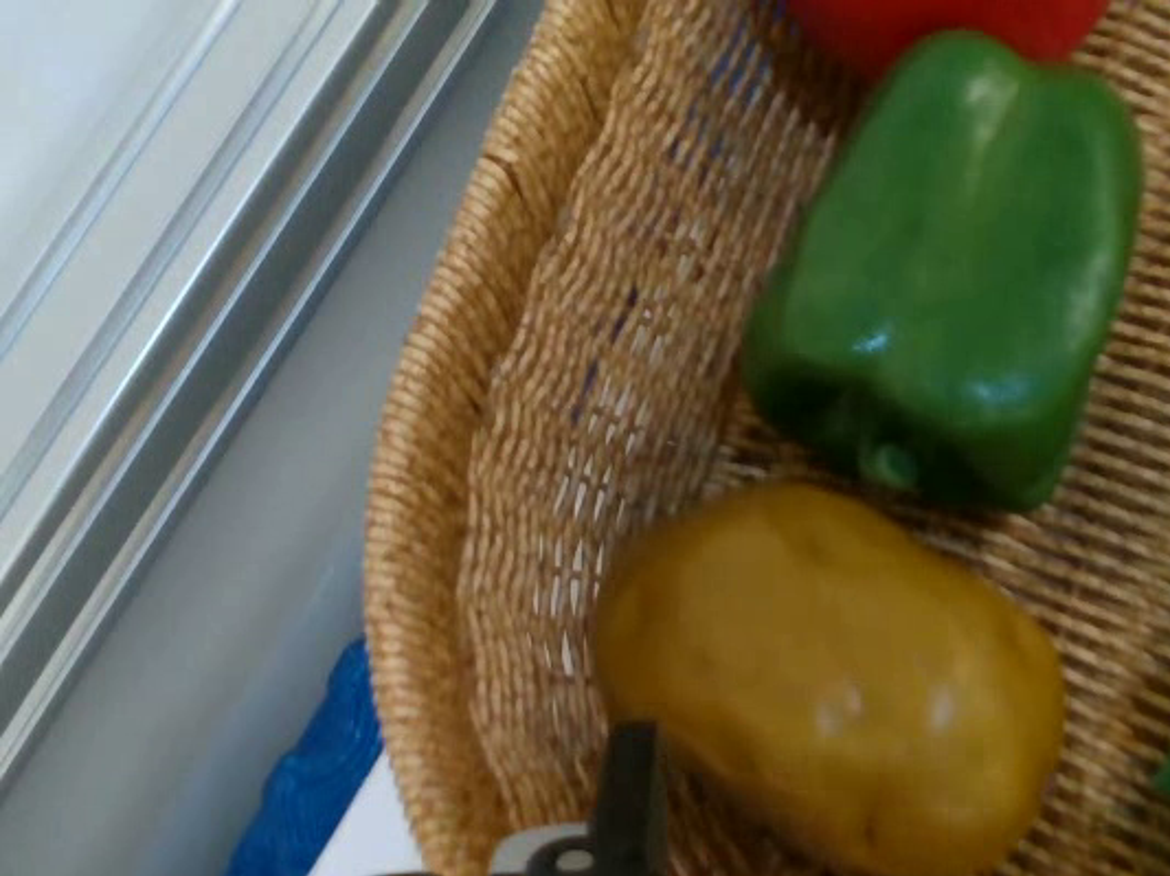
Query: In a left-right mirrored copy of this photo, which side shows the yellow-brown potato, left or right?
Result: left
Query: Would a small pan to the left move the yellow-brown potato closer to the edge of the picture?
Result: yes
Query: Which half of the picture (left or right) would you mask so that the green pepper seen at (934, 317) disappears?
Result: right
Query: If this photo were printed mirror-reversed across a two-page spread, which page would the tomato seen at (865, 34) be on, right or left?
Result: left
